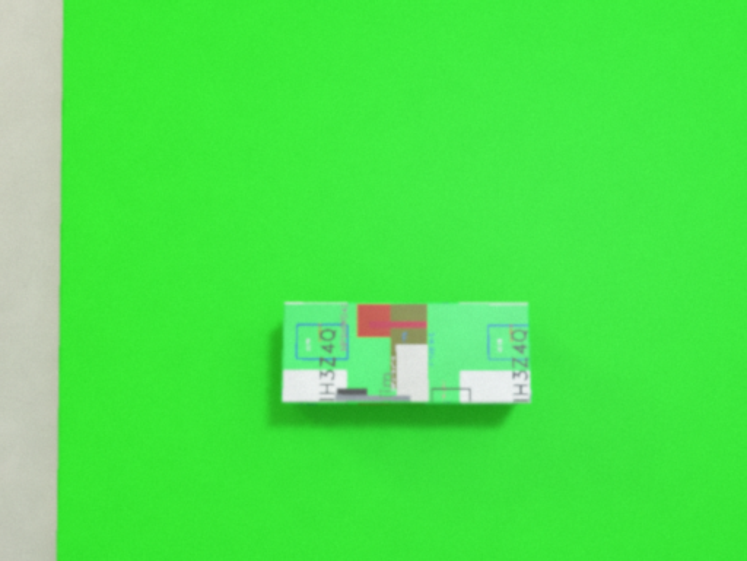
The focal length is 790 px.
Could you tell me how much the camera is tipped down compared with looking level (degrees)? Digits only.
80
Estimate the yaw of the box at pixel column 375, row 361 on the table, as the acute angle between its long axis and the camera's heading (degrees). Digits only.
89
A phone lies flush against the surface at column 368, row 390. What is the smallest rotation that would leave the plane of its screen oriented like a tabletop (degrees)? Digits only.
0
